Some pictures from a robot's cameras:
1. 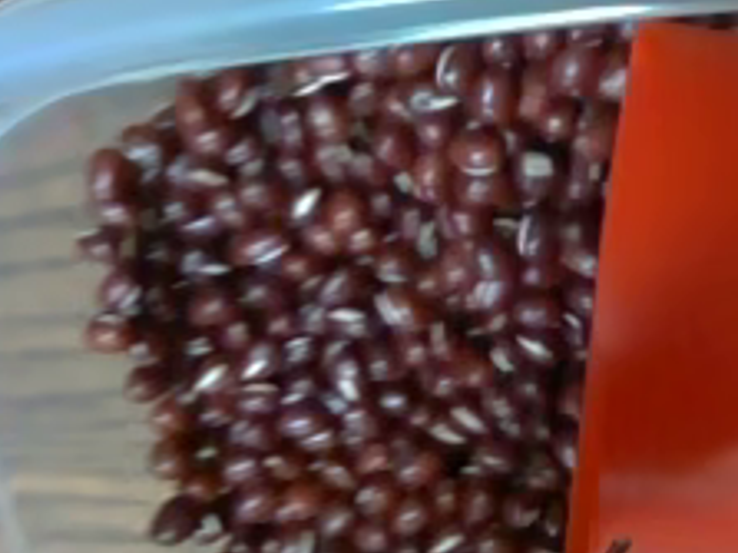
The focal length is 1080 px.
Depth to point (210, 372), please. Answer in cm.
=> I'd say 16.8 centimetres.
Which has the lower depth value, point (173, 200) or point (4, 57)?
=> It looks like point (4, 57) is nearer.
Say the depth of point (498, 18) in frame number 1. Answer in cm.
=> Its depth is about 13.5 centimetres.
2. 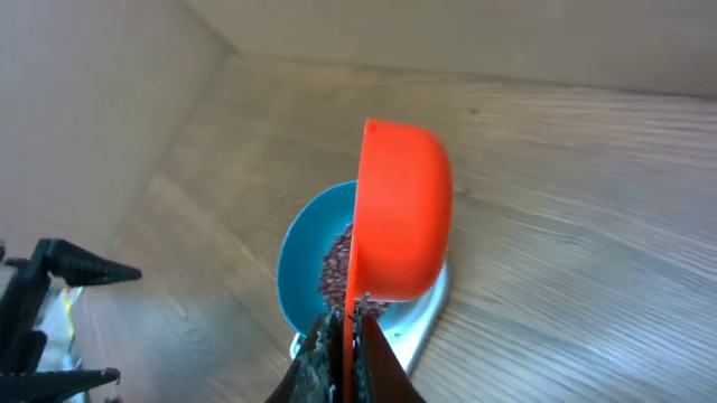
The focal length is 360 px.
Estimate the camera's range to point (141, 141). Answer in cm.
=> About 92.5 centimetres from the camera.
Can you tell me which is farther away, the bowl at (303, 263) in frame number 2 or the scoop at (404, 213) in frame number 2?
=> That's the bowl.
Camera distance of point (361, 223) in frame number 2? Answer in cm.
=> Estimated at 9.8 centimetres.
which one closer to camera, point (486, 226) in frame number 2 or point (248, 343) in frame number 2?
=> Point (486, 226) in frame number 2 is in front.
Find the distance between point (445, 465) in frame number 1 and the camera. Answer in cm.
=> It's about 16.0 centimetres away.
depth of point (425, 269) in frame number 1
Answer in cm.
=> Around 15.2 centimetres.
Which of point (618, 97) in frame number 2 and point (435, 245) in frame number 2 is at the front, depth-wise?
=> Point (435, 245) in frame number 2 is in front.
